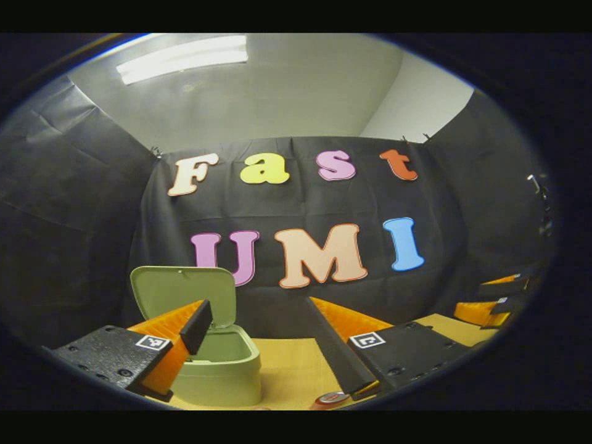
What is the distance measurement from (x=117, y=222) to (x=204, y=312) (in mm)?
952

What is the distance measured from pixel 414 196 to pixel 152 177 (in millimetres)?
1507

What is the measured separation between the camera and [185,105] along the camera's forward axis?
1.552 metres

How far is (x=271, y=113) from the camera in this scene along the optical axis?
201.8cm

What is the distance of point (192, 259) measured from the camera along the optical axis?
0.757 m

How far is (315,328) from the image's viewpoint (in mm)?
117

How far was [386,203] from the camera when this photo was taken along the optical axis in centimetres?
86.0

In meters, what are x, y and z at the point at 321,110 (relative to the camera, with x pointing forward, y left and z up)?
(2.072, -0.398, 1.588)

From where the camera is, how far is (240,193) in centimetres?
89.3

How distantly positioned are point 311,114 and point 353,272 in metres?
2.239

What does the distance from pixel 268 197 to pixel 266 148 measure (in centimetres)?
39.8

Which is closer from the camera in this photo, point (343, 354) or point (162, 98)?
point (343, 354)

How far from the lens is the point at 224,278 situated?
1.156 ft

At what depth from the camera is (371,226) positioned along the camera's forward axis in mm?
828

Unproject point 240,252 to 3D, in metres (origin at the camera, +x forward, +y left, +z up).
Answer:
(0.772, 0.229, -0.145)

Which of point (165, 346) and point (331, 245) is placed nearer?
point (165, 346)
